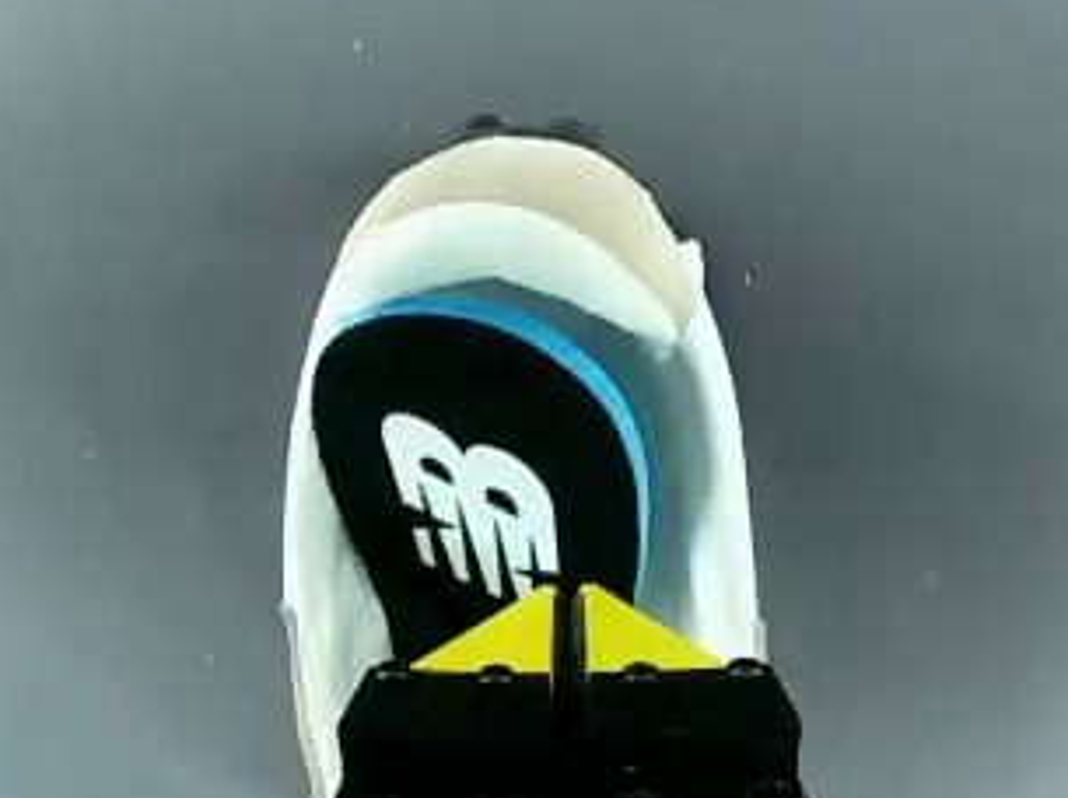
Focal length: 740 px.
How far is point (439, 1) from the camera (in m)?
0.217
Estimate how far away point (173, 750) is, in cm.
20.6
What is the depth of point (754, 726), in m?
0.072
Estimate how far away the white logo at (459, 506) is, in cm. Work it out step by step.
Actual size ≈ 3.0 cm
Opposite edges: (396, 478), (556, 549)
Size in the image = √((556 - 396)² + (549 - 478)²) = 175 px
Depth = focal length × actual size / size in the image = 740 × 3.0 / 175 = 12.7 cm
